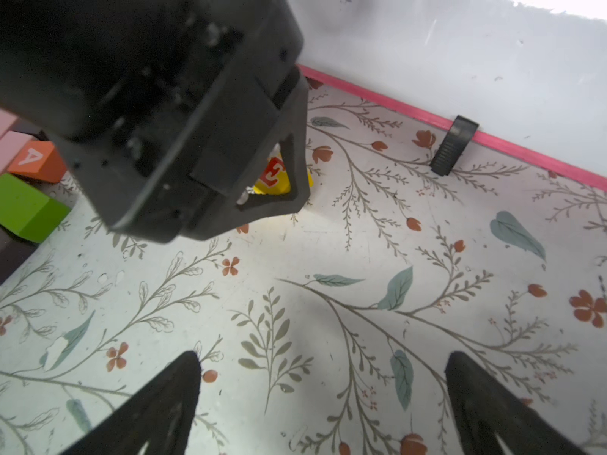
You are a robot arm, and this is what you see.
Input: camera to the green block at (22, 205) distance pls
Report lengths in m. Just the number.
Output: 0.197
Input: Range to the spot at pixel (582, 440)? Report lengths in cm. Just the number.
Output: 10.1
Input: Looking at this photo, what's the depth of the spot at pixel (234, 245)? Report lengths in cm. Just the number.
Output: 17.1
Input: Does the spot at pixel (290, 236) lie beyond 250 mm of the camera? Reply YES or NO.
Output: NO
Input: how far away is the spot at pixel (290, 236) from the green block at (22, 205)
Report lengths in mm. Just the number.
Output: 193
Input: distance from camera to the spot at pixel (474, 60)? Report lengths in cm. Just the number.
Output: 13.4
